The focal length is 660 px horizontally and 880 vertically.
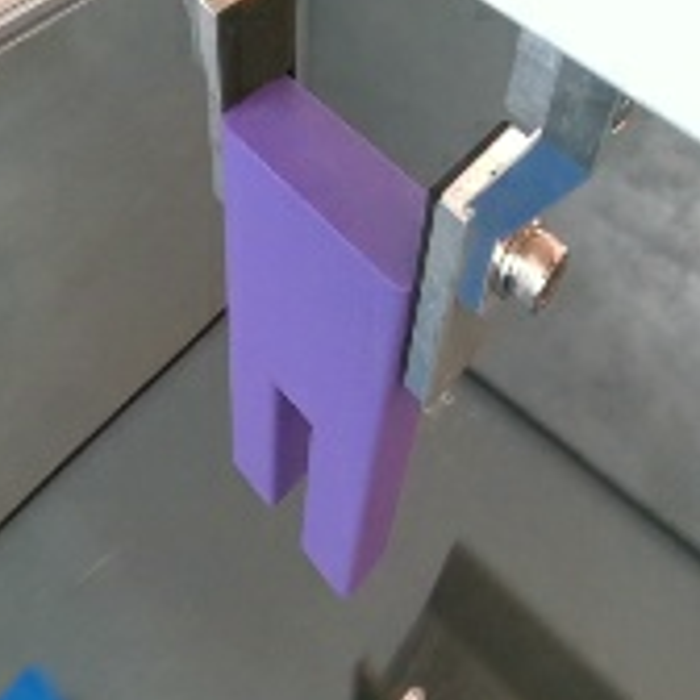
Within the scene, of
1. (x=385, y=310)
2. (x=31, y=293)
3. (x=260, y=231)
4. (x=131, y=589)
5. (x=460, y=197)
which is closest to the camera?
(x=460, y=197)

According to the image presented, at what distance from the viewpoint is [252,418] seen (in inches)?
7.71

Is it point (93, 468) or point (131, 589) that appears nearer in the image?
point (131, 589)

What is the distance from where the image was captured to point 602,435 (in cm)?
48.0

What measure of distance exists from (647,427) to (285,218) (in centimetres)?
39.9

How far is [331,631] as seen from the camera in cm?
41.8

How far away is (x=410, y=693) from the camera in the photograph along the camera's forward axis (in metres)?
0.389

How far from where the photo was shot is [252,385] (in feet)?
0.612

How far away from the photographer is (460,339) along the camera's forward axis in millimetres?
127

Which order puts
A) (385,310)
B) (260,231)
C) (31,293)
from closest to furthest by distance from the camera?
(385,310) < (260,231) < (31,293)

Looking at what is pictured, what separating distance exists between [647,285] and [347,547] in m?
0.366

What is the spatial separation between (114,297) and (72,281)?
0.033 m

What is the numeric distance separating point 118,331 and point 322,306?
0.391 metres

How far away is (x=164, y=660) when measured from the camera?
1.317 ft

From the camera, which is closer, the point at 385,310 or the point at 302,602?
the point at 385,310

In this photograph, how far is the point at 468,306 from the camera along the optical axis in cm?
11.5

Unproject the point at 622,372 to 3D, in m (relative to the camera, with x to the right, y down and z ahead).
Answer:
(0.192, 0.013, 0.477)

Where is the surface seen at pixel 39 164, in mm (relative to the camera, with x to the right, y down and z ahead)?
(-225, -101, 461)

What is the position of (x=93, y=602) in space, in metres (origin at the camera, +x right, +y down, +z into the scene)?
(-0.171, 0.127, 0.418)

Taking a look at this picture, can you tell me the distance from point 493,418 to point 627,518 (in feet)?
0.348

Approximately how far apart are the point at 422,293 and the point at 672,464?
0.403m

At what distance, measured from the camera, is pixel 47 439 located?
46.1 centimetres

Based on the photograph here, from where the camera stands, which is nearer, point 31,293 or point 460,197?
point 460,197
